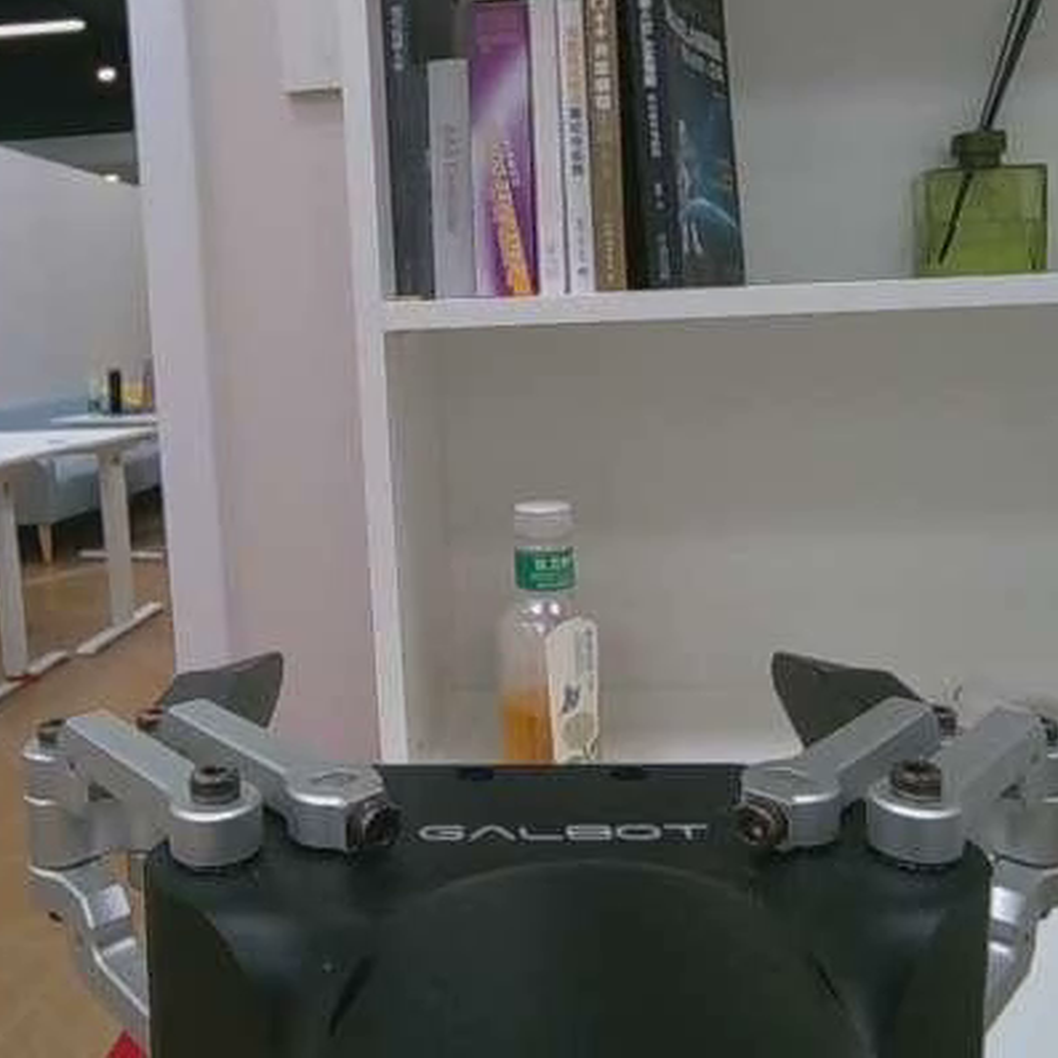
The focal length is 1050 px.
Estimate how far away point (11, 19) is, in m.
4.46
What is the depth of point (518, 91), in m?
0.72
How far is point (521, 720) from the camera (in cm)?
72.5
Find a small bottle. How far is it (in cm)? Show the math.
Location: (984, 206)
Edges: (920, 203), (1046, 203)
Size in the image = 1046 - 920 = 126 px
Physical size ≈ 9.6 cm
Depth = focal length · physical size / size in the image = 1050 · 9.6 / 126 = 80.0 cm
